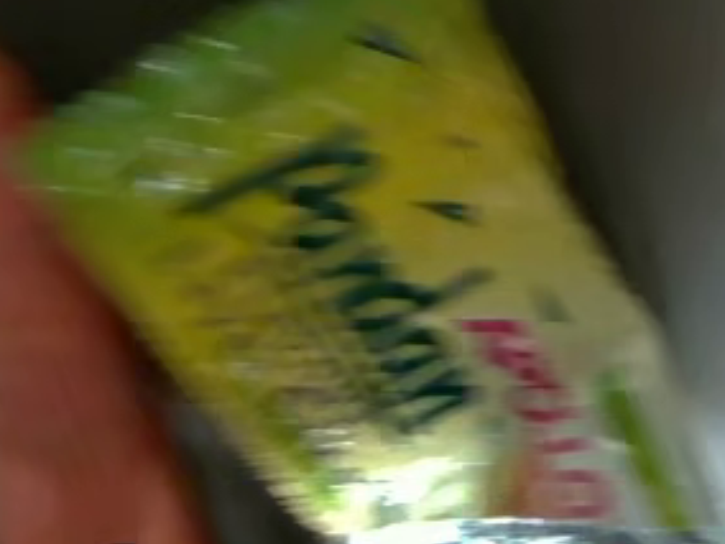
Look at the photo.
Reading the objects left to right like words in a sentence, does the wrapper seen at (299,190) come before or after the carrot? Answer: after
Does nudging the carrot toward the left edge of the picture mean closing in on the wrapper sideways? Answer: no
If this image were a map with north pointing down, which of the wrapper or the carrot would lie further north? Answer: the carrot
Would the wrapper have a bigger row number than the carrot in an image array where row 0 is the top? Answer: no
